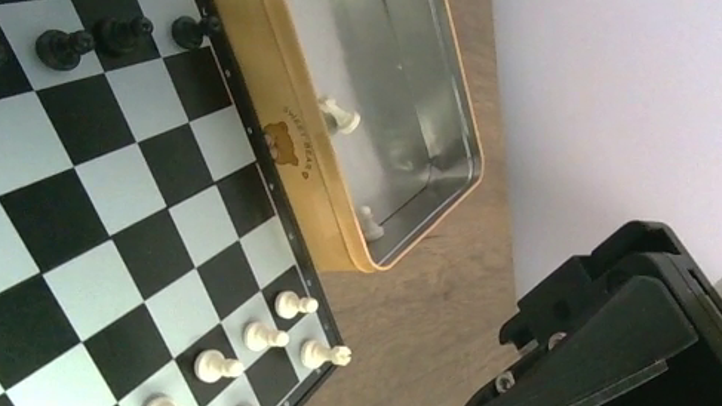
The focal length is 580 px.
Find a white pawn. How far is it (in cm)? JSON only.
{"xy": [288, 304], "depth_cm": 33.2}
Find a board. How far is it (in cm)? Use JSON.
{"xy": [123, 227], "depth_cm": 25.4}
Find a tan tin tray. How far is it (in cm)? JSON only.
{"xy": [352, 27], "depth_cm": 42.3}
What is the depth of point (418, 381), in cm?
49.3
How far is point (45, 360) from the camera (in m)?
0.224
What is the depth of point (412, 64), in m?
0.473
